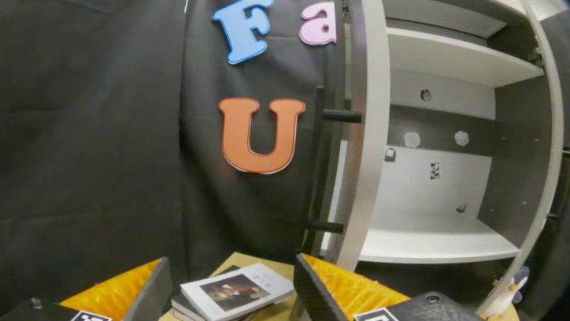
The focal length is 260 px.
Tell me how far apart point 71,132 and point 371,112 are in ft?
2.384

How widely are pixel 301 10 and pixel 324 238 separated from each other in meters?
0.932

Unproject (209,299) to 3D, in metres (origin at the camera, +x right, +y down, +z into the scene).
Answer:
(-0.169, 0.398, 0.521)

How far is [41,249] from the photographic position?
416 mm

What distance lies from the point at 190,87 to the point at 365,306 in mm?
994

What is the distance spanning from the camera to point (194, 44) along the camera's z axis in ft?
2.897

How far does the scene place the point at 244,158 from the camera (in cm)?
97.2

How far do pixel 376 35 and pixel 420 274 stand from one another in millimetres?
713

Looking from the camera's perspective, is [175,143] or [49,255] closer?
[49,255]

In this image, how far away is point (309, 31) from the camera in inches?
34.51

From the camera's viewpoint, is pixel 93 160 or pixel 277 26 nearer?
pixel 93 160

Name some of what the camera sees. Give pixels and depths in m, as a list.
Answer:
- black handle (341, 116): 0.174 m
- white cabinet (434, 177): 0.608 m

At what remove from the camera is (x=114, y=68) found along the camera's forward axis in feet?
1.941

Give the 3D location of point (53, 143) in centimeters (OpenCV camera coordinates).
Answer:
(-60.4, -4.3, 45.6)

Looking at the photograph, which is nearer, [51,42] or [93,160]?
[51,42]

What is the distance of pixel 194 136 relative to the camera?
95.1 cm

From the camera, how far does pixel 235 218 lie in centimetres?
103.6

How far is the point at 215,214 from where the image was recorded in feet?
3.447
